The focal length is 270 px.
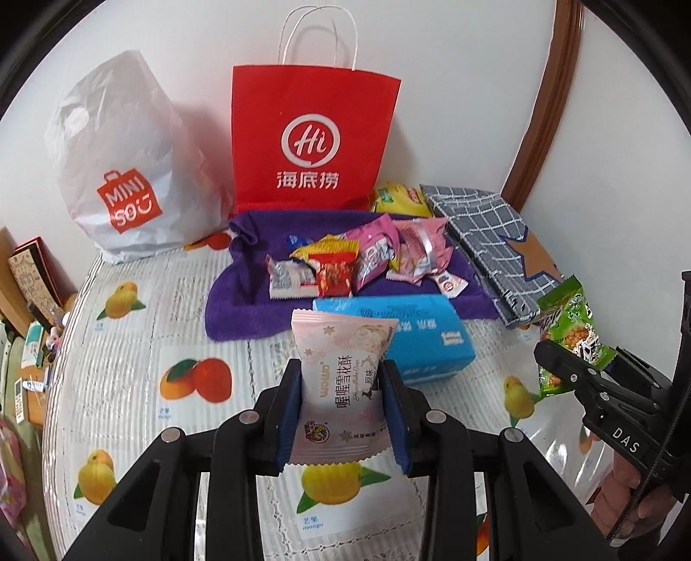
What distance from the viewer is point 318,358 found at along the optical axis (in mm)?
110

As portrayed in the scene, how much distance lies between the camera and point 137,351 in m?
0.239

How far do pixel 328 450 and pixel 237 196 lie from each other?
1.266 feet

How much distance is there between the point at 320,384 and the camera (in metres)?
0.104

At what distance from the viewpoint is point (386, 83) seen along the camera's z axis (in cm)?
26.9

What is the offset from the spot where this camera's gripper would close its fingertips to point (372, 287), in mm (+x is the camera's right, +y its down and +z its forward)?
(43, -51, 222)

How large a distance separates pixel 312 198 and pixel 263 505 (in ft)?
1.345

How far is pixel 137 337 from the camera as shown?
0.250 metres

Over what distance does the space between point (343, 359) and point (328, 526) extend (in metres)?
0.171

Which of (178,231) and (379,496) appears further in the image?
(178,231)

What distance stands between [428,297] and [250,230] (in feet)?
0.871

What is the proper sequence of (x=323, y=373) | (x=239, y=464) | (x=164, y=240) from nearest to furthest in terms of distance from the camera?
(x=239, y=464) < (x=323, y=373) < (x=164, y=240)

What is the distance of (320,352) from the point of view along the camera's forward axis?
0.112 m

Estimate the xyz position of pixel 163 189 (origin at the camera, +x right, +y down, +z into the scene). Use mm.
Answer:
(-235, -147, 273)

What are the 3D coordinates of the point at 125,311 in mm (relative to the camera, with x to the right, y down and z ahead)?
(-288, 16, 268)

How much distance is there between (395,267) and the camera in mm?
348

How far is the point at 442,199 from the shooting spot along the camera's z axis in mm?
494

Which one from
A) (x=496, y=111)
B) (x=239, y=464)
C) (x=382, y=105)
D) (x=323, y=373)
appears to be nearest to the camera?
(x=239, y=464)

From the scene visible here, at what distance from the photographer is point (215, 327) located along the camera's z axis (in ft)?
0.867

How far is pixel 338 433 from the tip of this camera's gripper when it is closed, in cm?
3.7

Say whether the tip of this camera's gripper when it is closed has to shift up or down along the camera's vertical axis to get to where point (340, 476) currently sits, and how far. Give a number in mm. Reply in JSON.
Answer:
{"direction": "down", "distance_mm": 120}

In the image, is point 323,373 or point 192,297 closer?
point 323,373

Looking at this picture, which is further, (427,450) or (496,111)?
(496,111)

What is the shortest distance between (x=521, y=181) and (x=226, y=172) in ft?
2.362

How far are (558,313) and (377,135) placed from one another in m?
0.335

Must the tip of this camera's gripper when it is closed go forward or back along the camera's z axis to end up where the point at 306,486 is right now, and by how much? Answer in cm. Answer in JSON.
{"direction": "forward", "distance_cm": 5.5}

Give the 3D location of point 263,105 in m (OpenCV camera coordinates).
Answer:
(-0.102, -0.256, 0.269)
